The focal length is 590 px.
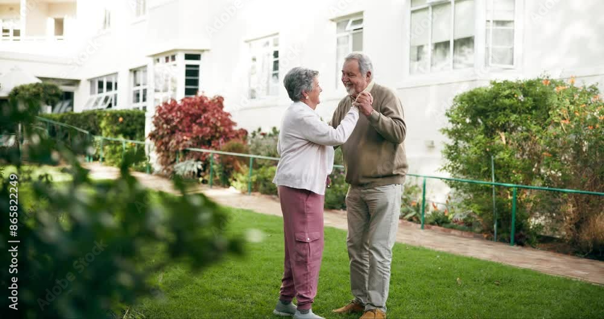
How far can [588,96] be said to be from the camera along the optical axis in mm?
8359

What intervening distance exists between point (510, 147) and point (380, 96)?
478 cm

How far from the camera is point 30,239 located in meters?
1.05

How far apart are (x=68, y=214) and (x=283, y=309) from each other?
12.6ft

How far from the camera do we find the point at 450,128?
10742 millimetres

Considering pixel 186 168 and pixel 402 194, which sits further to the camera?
pixel 186 168

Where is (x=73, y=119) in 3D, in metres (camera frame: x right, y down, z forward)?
(-8.31, -1.46, 21.59)

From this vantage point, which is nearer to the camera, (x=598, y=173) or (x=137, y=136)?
(x=598, y=173)

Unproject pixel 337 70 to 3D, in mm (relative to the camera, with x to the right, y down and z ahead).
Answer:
(857, -2111, 14141)

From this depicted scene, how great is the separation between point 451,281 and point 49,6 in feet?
108

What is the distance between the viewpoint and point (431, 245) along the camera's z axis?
8180 millimetres

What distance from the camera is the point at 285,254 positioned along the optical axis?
4664 millimetres

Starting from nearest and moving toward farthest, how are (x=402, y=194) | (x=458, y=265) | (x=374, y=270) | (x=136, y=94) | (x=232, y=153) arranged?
1. (x=374, y=270)
2. (x=458, y=265)
3. (x=402, y=194)
4. (x=232, y=153)
5. (x=136, y=94)

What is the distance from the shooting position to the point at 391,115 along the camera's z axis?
4543 millimetres

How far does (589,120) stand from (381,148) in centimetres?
470

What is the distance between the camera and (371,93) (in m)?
4.70

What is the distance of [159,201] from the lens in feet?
3.42

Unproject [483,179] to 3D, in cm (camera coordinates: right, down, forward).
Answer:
(279, 30, 911)

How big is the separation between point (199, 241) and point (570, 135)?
814cm

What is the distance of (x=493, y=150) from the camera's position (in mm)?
8844

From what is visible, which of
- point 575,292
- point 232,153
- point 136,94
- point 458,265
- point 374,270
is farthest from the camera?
point 136,94

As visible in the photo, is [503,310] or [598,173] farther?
[598,173]

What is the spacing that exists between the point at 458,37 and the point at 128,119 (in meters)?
11.9
